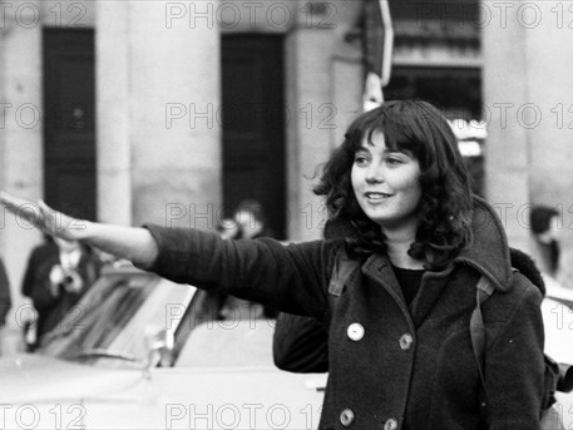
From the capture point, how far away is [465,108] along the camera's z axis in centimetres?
1717

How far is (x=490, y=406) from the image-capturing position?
131 inches

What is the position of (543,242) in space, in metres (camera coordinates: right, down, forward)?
(1.84, 0.20, 10.97)

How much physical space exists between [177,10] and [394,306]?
8815 mm

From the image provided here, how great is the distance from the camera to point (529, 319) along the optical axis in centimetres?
339

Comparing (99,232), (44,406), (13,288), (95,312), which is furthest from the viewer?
(13,288)

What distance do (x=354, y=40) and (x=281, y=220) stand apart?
2.07 metres

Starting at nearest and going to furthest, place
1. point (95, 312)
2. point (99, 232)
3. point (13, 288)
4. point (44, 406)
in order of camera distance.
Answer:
point (99, 232) → point (44, 406) → point (95, 312) → point (13, 288)

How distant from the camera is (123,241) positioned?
3.24m

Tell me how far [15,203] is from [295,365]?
3.25ft

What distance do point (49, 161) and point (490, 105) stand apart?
5.14 m

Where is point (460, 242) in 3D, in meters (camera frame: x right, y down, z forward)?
(0.39, 0.06, 3.43)

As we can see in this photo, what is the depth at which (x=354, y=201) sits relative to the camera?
360 cm

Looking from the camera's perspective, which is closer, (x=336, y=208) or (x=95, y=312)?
(x=336, y=208)

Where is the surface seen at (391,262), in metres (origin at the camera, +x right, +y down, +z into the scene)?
(0.24, 0.11, 3.53)

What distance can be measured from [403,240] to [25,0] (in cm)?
1265

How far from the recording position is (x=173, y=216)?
11790 millimetres

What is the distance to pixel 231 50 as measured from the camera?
1661cm

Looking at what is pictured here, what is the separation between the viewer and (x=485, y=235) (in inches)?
138

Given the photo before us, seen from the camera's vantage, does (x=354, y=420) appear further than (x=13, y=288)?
No

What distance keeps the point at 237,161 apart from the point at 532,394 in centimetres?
1321

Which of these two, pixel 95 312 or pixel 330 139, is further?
pixel 330 139

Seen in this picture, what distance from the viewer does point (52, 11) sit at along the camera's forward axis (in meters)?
15.7
